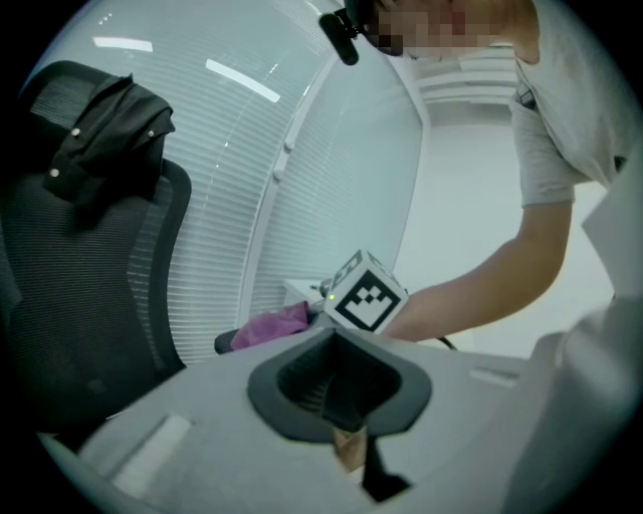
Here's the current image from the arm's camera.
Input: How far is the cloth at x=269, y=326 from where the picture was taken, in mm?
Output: 187 mm
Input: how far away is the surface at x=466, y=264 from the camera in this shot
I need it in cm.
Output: 94 cm
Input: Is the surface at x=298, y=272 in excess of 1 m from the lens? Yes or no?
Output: No
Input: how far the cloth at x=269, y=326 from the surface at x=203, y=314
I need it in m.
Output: 0.40 m
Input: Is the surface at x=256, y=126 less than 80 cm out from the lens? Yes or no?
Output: Yes
